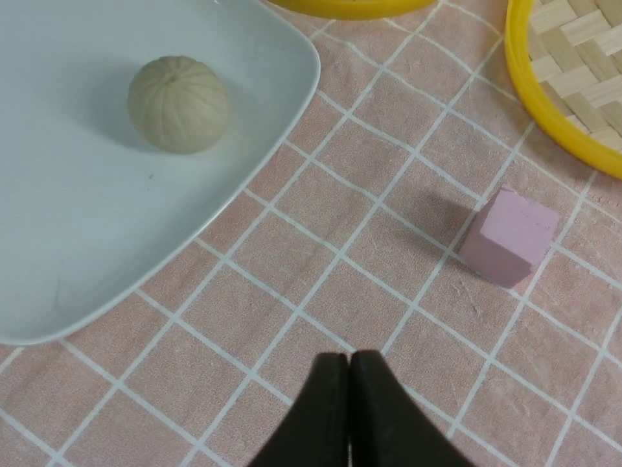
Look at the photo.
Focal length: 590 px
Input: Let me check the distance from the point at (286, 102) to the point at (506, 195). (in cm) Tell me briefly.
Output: Best guess: 13.4 cm.
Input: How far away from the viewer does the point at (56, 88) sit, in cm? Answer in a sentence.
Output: The point at (56, 88) sits about 34.0 cm away.
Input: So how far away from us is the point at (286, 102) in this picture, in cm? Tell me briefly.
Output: Close to 34.2 cm.
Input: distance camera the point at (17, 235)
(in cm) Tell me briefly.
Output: Maybe 30.3 cm.
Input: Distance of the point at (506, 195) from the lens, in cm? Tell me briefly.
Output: Approximately 30.9 cm.
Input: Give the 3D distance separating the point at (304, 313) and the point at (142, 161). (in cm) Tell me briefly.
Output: Looks like 12.3 cm.
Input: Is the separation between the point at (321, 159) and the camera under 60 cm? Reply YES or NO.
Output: YES
